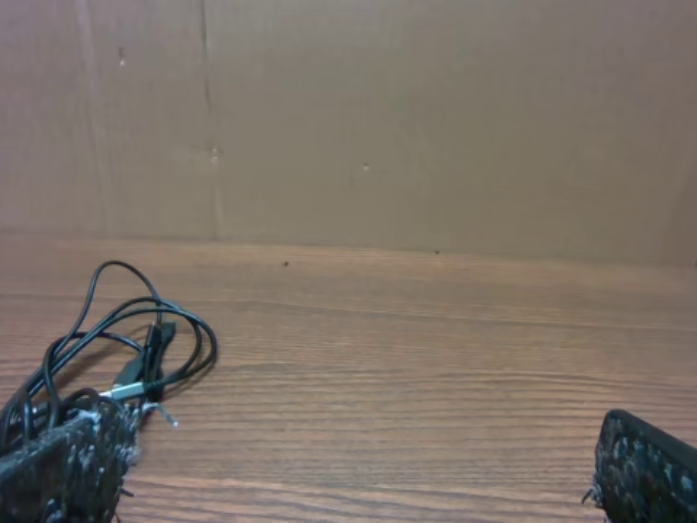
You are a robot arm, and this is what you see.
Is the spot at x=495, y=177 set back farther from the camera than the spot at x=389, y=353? Yep
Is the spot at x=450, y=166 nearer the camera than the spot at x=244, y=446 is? Nope
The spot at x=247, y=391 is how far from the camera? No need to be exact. 38 centimetres
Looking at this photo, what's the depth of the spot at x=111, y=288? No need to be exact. 52 centimetres
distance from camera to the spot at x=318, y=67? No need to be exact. 55 centimetres
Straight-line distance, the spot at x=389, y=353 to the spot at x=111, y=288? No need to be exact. 31 centimetres
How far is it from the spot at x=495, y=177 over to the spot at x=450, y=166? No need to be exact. 6 centimetres
